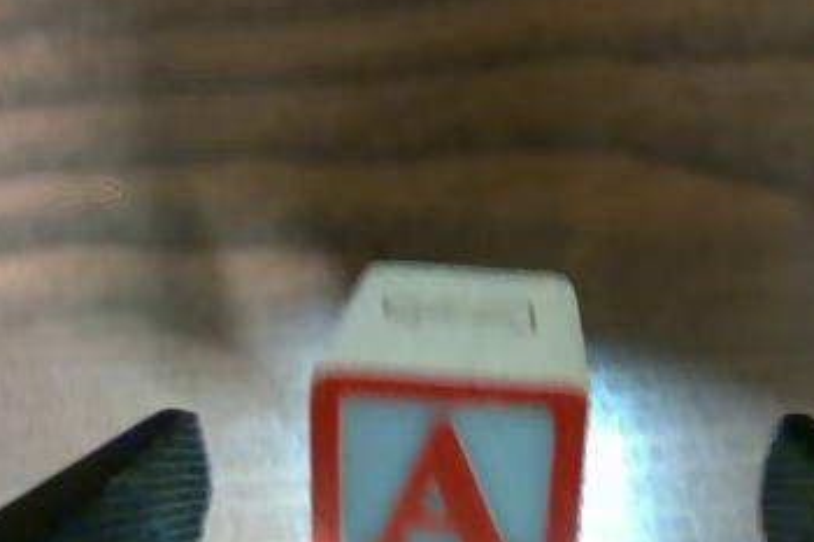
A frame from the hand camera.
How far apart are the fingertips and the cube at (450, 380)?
2.0 cm in a straight line.

